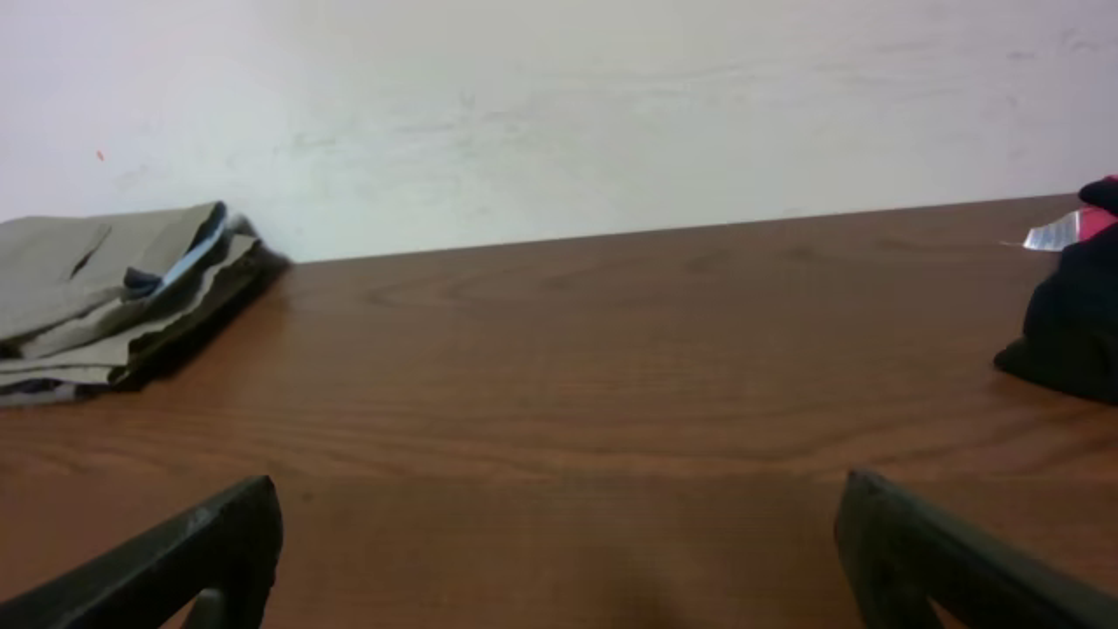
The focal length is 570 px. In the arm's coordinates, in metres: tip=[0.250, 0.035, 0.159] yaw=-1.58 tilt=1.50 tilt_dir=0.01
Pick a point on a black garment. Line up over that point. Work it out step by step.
Black garment: pixel (1061, 357)
Going straight down, the gripper lands: below the picture
Error right in the picture: about 0.266 m
Error up in the picture: about 0.210 m
Picture right, in the arm's axes = (cos(yaw), sin(yaw)) = (cos(-1.58), sin(-1.58)) = (-0.009, -1.000)
Picture up, in the arm's axes = (-sin(yaw), cos(yaw)) = (1.000, -0.009)
Move = error right * picture right + error up * picture up = 0.266 * (-0.009, -1.000) + 0.210 * (1.000, -0.009) = (0.208, -0.268) m
Goal = tip + move = (0.250, 0.035) + (0.208, -0.268) = (0.458, -0.233) m
Distance to move = sqrt(0.208^2 + (-0.268)^2) = 0.339 m
Already lined up (within 0.02 m)? 0.339 >= 0.02, so no
